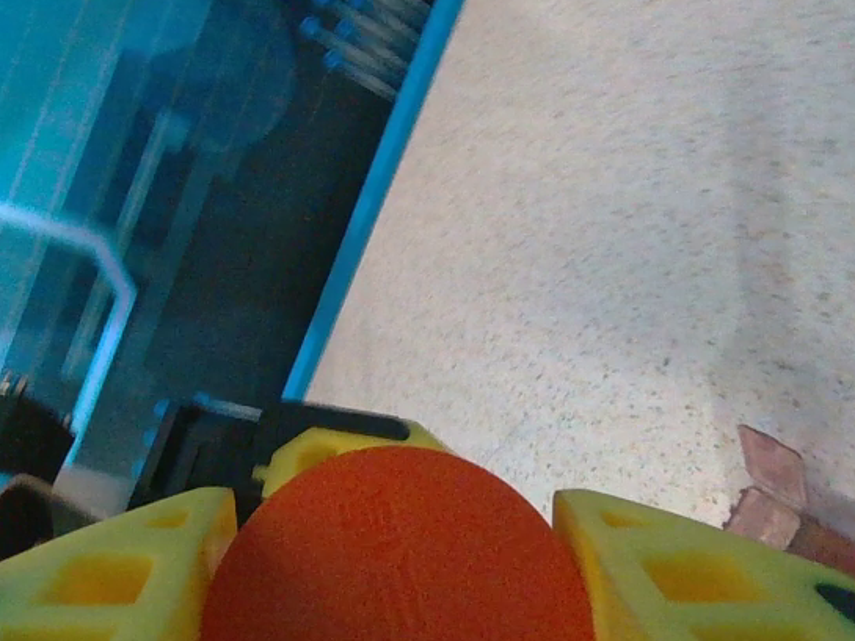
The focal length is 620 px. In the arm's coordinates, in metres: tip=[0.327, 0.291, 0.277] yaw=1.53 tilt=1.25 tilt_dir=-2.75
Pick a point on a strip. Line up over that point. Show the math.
Strip: pixel (780, 483)
Spot straight below the gripper: (397, 520)
Gap right in the picture ≈ -0.030 m (measured in the arm's xy plane; from this camera angle, the point appears right of the landing spot)
Gap up in the picture ≈ 0.052 m
Picture right, in the arm's axes = (cos(yaw), sin(yaw)) = (cos(1.53), sin(1.53)) = (0.041, 0.999)
Picture up, in the arm's axes = (-sin(yaw), cos(yaw)) = (-0.999, 0.041)
Move = gap right × picture right + gap up × picture up = -0.030 × (0.041, 0.999) + 0.052 × (-0.999, 0.041) = (-0.053, -0.028) m
Goal = tip + move = (0.327, 0.291) + (-0.053, -0.028) = (0.274, 0.263) m
Distance to move = √((-0.053)² + (-0.028)²) = 0.060 m
Already lined up (within 0.02 m)? 0.060 ≥ 0.02, so no
